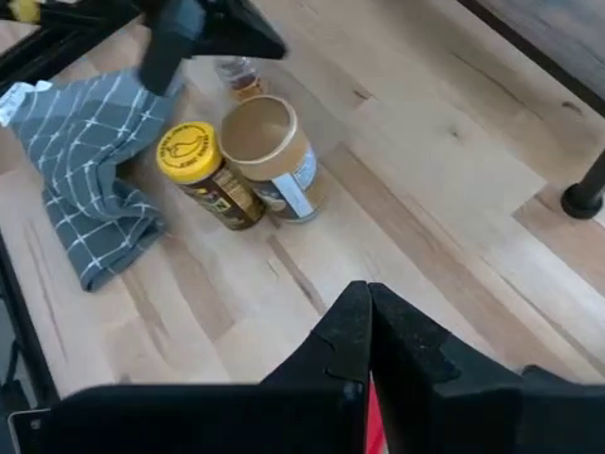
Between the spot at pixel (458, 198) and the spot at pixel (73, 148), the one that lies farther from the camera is the spot at pixel (73, 148).
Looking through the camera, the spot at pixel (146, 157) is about 0.459 m away.
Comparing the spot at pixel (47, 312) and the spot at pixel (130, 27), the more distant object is the spot at pixel (130, 27).
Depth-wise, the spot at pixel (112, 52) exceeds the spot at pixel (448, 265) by 0.221 m.
